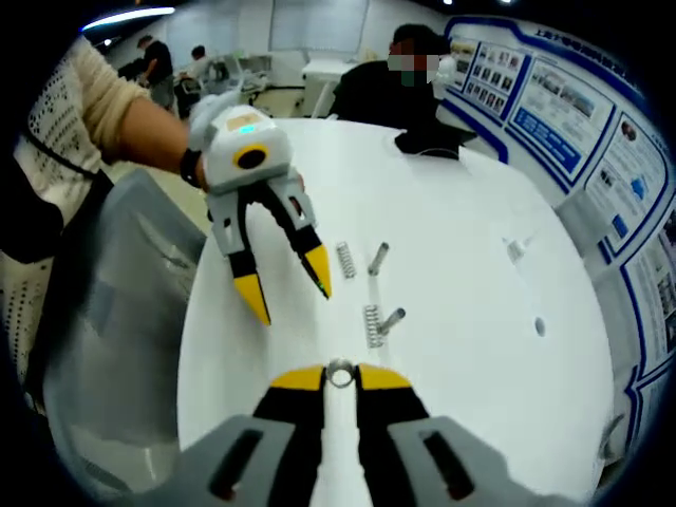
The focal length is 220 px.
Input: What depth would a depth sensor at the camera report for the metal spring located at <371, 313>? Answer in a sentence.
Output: Measured from the camera, the metal spring located at <371, 313> is 0.273 m away.
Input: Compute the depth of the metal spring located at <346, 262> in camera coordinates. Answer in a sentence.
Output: From the lens, the metal spring located at <346, 262> is about 0.306 m away.
